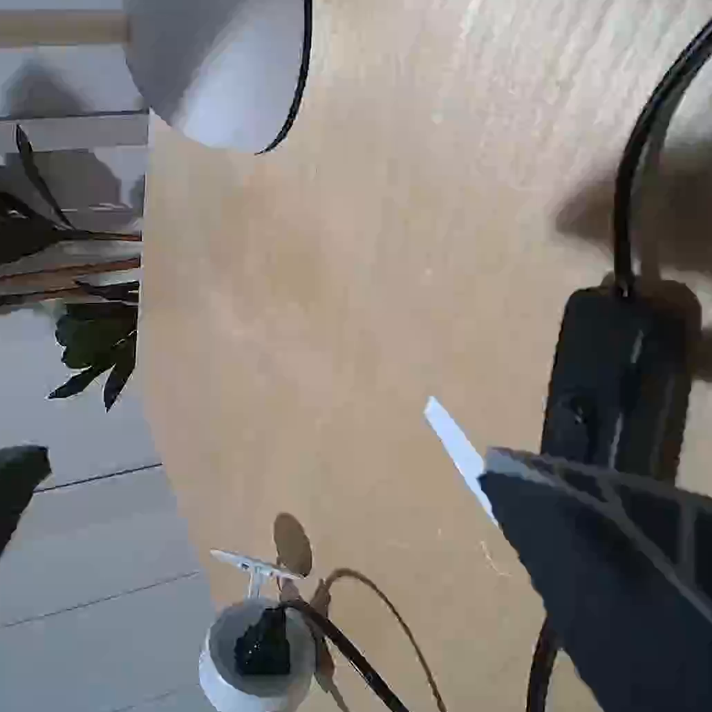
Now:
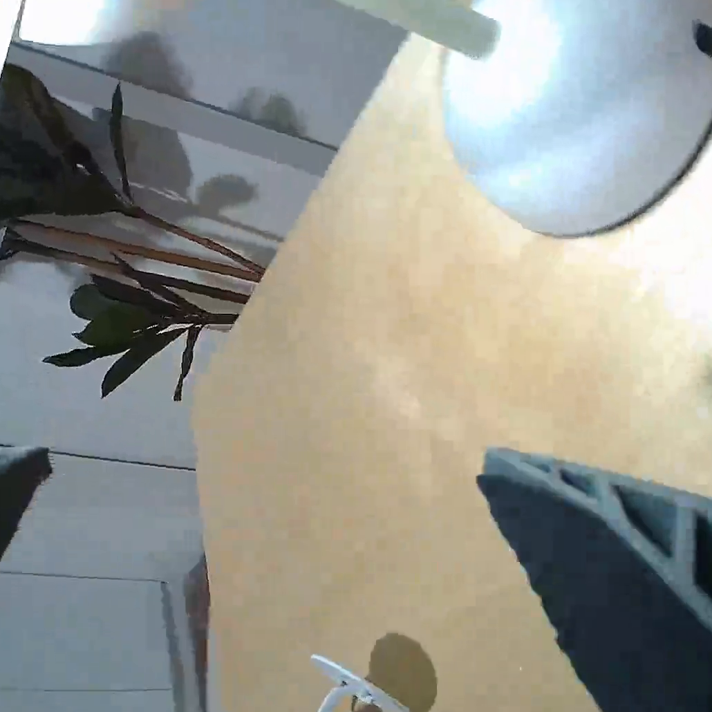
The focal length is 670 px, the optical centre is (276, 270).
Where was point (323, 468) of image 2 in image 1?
[212, 401]
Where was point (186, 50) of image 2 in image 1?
[70, 72]
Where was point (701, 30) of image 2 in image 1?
out of view
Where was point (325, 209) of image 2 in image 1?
[154, 186]
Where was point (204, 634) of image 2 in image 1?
hidden
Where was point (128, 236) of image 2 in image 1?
[80, 258]
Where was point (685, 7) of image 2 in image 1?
out of view
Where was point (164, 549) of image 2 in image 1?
hidden
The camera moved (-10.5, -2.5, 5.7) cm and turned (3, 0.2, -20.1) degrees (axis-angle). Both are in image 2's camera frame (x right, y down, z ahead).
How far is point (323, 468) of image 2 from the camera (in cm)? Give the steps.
Same point in image 1: (212, 401)
Lens distortion: small
With the camera's turn undone = (212, 401) rotated by (-3, -0.2, 20.1) degrees = (161, 406)
Parallax in x = 161 − 323 = -162 px
Pixels from centre = 161 − 276 = -115 px
Depth = (focal length × move right − pixels from centre × move ahead) / parallax = (670 × (-10.5) − (-115) × 5.7) / (-162) = (-7035 − (-655.5)) / (-162) = -6379.5 / (-162) = 39.4 cm
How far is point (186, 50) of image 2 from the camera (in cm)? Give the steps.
Same point in image 1: (70, 72)
Lens distortion: small
With the camera's turn undone = (70, 72) rotated by (-3, -0.2, 20.1) degrees = (144, 51)
Parallax in x = 144 − 186 = -42 px
Pixels from centre = 144 − 276 = -132 px
Depth = (focal length × move right − pixels from centre × move ahead) / parallax = (670 × (-10.5) − (-132) × 5.7) / (-42) = (-7035 − (-752.4)) / (-42) = -6282.6 / (-42) = 149.6 cm
